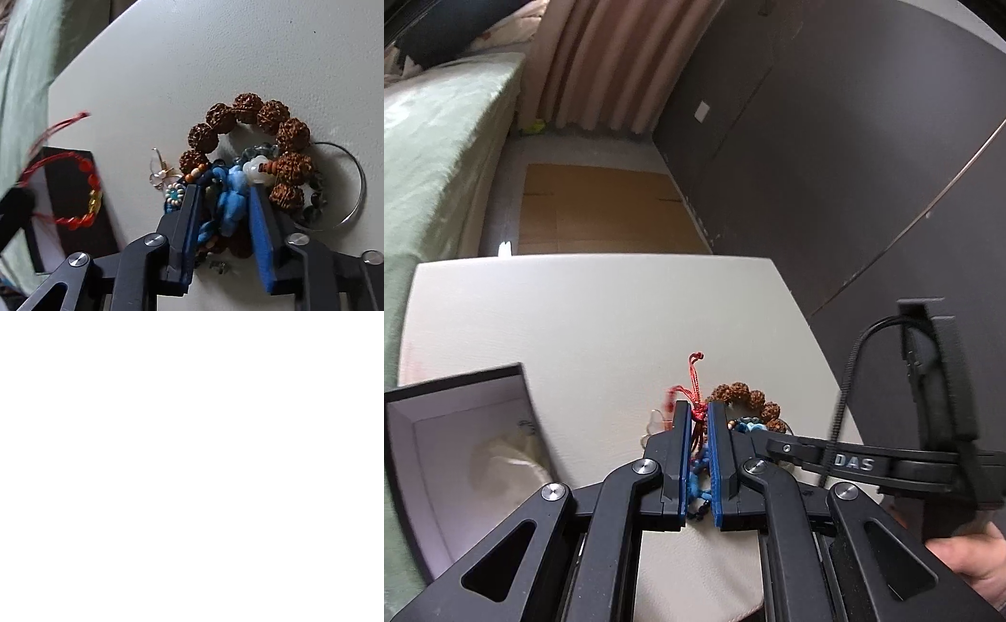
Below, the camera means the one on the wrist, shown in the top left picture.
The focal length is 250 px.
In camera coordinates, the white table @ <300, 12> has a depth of 132 millimeters.
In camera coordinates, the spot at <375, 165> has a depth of 108 millimeters.
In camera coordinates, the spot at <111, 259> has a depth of 82 millimeters.
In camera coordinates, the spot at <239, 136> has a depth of 157 millimeters.
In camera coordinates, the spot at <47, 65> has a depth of 379 millimeters.
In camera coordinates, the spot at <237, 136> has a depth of 157 millimeters.
